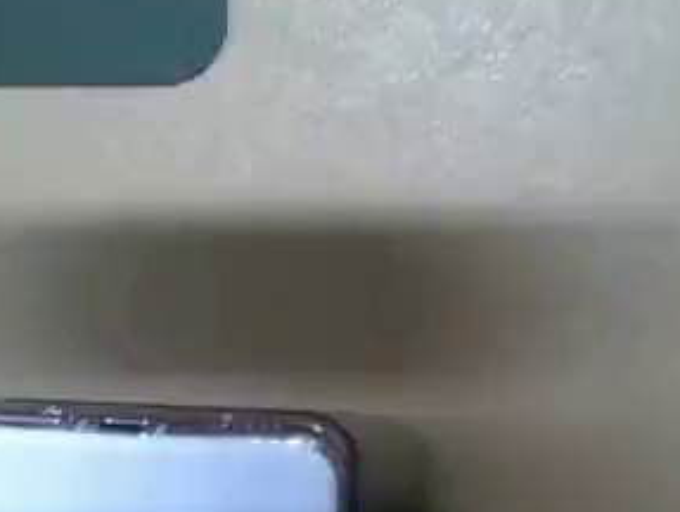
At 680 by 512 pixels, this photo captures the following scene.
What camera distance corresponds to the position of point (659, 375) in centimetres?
15.7

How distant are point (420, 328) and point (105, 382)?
0.06 meters

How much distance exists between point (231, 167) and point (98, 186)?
2.3 centimetres

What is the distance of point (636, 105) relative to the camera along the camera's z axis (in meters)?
0.15

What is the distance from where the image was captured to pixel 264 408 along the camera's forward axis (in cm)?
16.2

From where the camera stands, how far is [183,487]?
14.3 centimetres

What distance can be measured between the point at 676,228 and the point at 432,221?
0.133 ft

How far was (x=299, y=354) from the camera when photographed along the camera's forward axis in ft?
0.53

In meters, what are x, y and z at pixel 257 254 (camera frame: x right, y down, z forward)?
(-0.014, 0.000, 0.159)

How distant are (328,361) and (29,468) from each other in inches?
2.08

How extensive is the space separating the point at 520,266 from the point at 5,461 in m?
0.09

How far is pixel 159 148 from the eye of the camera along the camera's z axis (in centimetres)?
15.8

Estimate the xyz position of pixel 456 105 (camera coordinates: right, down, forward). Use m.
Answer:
(0.019, -0.024, 0.155)

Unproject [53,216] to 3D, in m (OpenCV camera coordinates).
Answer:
(-0.050, -0.007, 0.161)

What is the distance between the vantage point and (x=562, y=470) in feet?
0.53

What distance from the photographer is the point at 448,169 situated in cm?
15.6

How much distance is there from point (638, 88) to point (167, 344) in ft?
0.30

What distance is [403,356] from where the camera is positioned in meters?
0.16
